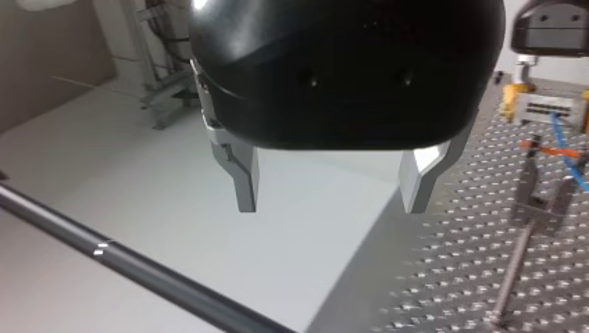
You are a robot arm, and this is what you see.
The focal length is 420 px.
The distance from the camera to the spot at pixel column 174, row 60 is 2.02 meters.
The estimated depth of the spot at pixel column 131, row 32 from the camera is 1.77 meters.
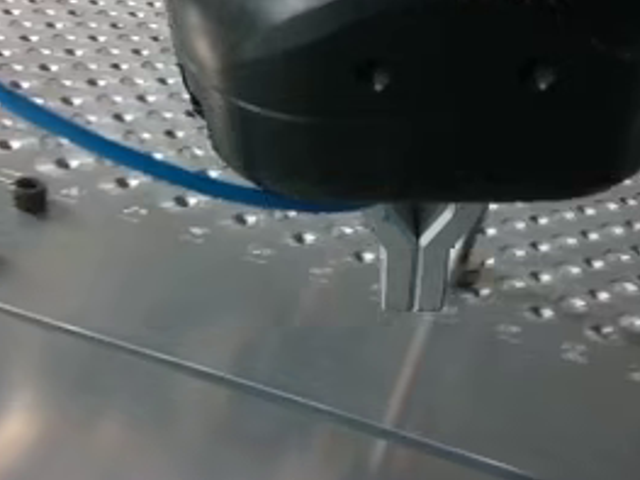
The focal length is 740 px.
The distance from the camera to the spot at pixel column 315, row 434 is 0.17 meters.
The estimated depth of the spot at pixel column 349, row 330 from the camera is 0.21 meters.
